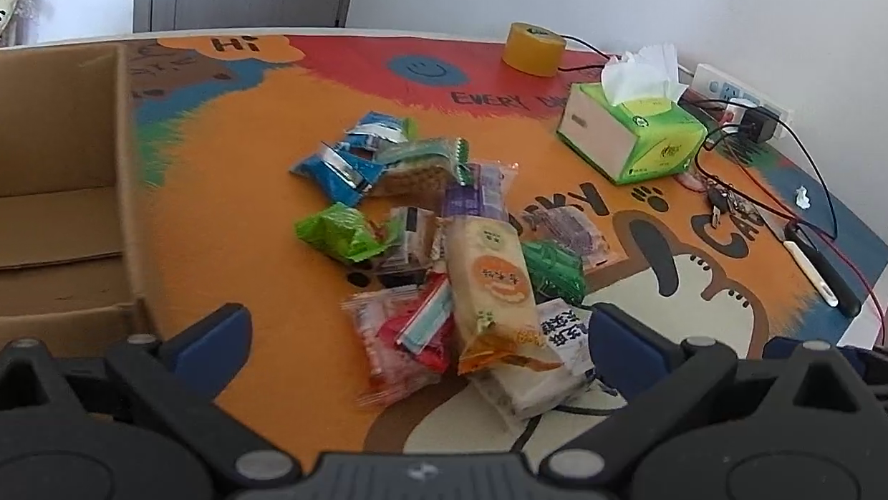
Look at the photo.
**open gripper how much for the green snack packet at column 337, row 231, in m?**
0.030

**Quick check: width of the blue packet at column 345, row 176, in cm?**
3.1

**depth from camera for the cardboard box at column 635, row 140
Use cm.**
44.2

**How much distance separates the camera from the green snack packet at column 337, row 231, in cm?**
29.4

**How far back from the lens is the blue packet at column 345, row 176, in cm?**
34.8

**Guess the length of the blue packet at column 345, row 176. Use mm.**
44

